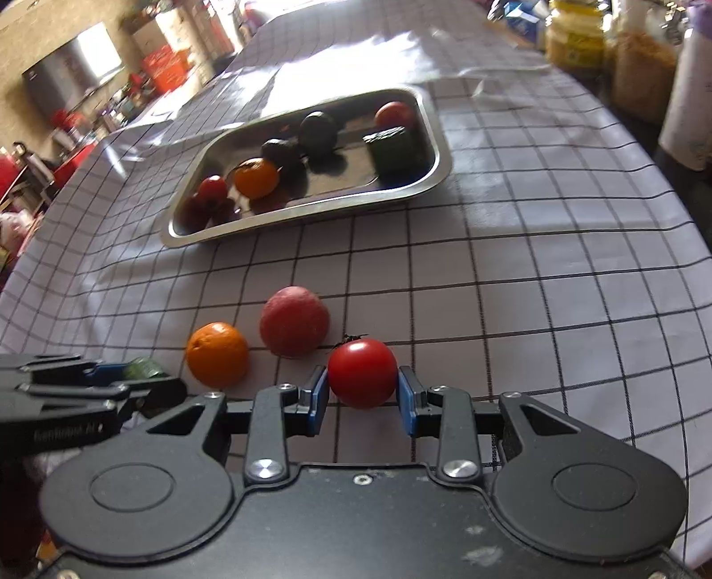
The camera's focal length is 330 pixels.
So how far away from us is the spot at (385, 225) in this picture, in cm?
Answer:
23.5 cm.
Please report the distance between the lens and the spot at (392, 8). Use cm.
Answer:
55.8 cm.
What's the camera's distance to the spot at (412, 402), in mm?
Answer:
97 mm.
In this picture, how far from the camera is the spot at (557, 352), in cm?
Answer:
15.9 cm.
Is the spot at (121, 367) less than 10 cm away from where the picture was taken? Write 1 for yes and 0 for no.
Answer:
0
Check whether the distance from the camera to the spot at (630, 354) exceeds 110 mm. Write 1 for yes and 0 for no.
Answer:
1
